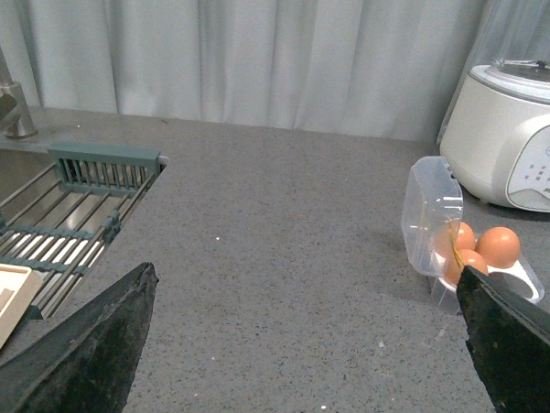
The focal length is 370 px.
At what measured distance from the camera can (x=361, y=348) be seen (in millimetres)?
331

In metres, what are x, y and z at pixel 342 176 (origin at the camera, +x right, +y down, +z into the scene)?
(0.115, -0.051, 0.622)

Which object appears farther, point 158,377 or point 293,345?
point 293,345

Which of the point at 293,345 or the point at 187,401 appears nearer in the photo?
the point at 187,401

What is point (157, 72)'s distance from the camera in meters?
0.740

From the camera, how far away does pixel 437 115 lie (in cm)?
73.2

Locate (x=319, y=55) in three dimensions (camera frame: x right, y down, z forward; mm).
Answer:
(84, -281, 682)

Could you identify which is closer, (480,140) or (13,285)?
(13,285)

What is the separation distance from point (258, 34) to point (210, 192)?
0.331 m

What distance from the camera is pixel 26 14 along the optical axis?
2.280 ft

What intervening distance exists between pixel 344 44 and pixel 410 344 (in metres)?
0.537

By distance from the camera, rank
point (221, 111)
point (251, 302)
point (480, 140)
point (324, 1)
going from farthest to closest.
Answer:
point (221, 111) > point (324, 1) > point (480, 140) > point (251, 302)

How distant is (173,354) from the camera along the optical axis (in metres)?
0.311

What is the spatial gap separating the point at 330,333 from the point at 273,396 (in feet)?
0.274

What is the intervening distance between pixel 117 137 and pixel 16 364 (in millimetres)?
706

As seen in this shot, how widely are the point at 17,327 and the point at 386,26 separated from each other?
694 mm

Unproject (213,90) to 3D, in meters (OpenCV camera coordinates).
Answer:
(-0.126, -0.239, 0.752)

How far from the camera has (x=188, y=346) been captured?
0.319m

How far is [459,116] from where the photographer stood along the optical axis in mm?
590

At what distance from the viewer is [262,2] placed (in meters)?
0.645

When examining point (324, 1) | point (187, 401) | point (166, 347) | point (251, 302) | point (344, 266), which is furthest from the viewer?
point (324, 1)

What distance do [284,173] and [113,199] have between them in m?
0.296

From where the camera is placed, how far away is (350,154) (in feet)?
2.317
